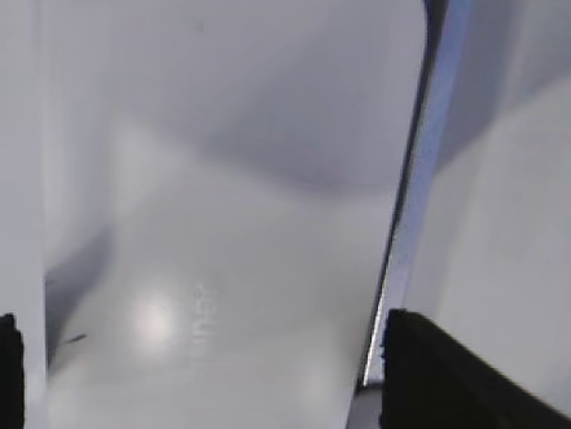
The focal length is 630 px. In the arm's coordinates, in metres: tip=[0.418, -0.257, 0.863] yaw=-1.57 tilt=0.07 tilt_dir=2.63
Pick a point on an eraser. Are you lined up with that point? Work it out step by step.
Eraser: pixel (223, 231)
Spot straight below the gripper: (200, 353)
Error right in the picture ≈ 0.004 m
Error up in the picture ≈ 0.026 m
Picture right, in the arm's axes = (cos(yaw), sin(yaw)) = (cos(-1.57), sin(-1.57)) = (0.001, -1.000)
Picture up, in the arm's axes = (-sin(yaw), cos(yaw)) = (1.000, 0.001)
Move = error right × picture right + error up × picture up = 0.004 × (0.001, -1.000) + 0.026 × (1.000, 0.001) = (0.026, -0.004) m
Target = tip + move = (0.418, -0.257) + (0.026, -0.004) = (0.444, -0.261) m
Distance to move = √(0.026² + (-0.004)²) = 0.026 m
Lined up (within 0.02 m)? 0.026 ≥ 0.02, so no
